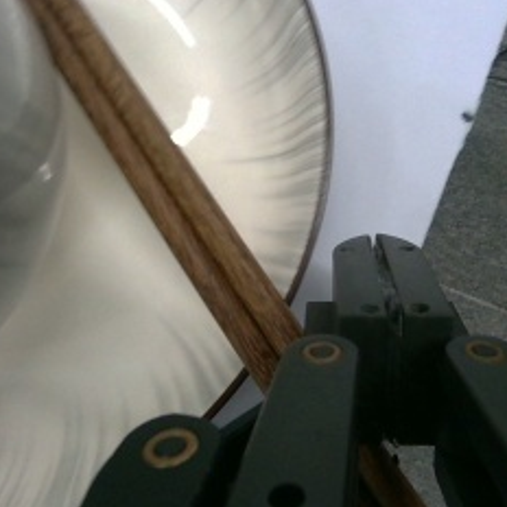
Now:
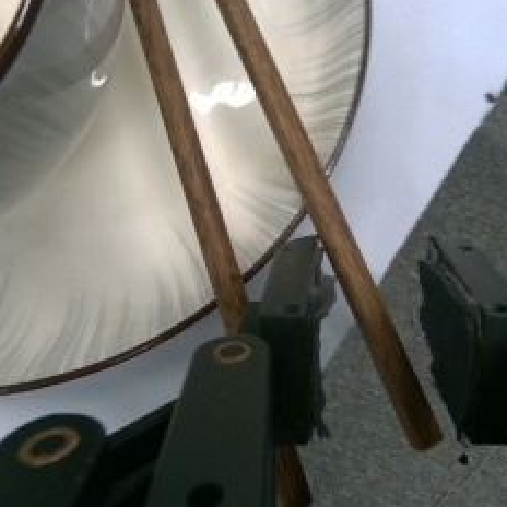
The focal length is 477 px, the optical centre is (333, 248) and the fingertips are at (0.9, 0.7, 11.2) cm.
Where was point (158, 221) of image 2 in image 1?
[146, 315]
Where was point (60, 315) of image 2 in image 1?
[57, 440]
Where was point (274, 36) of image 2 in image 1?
[229, 99]
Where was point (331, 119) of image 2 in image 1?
[305, 181]
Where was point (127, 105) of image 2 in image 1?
[95, 182]
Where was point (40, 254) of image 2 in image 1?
[28, 375]
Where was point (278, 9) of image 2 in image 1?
[228, 70]
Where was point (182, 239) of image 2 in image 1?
[174, 332]
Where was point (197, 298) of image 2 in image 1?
[197, 398]
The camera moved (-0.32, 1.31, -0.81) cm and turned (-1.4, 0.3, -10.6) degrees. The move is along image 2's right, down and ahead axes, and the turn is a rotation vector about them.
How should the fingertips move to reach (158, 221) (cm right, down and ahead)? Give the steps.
Same point in image 1: (146, 315)
Lens distortion: small
Without the rotation = (146, 315) rotated by (1.4, -0.3, 10.6) degrees = (135, 268)
Disparity in y = 268 - 221 = 47 px
Pixels from centre = 268 - 248 = 20 px
Depth = (focal length * move down - pixels from centre * move ahead) / disparity = (477 * 1.31 - 20 * (-0.81)) / 47 = (624.87 - (-16.2)) / 47 = 641.07 / 47 = 13.6 cm
Right of the camera = (x - centre x) * depth / focal length = (158 - 333) * 13.6 / 477 = -5.0 cm
Down from the camera = (y - centre y) * depth / focal length = (221 - 248) * 13.6 / 477 = -0.8 cm
From the fingertips = (right, down, depth) - fingertips = (-5.0, -0.8, 13.6) - (0.9, 0.7, 11.2) = (-5.9, -1.5, 2.4) cm
Would the fingertips close on that exact spot? no
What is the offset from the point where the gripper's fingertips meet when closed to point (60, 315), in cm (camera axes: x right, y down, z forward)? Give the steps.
Same point in image 1: (57, 440)
Lens distortion: small
Without the rotation = (57, 440) rotated by (1.4, -0.3, 10.6) degrees = (26, 373)
Disparity in y = 373 - 315 = 58 px
Pixels from centre = 373 - 248 = 125 px
Depth = (focal length * move down - pixels from centre * move ahead) / disparity = (477 * 1.31 - 125 * (-0.81)) / 58 = (624.87 - (-101.25)) / 58 = 726.12 / 58 = 12.5 cm
Right of the camera = (x - centre x) * depth / focal length = (60 - 333) * 12.5 / 477 = -7.2 cm
Down from the camera = (y - centre y) * depth / focal length = (315 - 248) * 12.5 / 477 = 1.8 cm
From the fingertips = (right, down, depth) - fingertips = (-7.2, 1.8, 12.5) - (0.9, 0.7, 11.2) = (-8.1, 1.1, 1.3) cm
Would the fingertips close on that exact spot? no
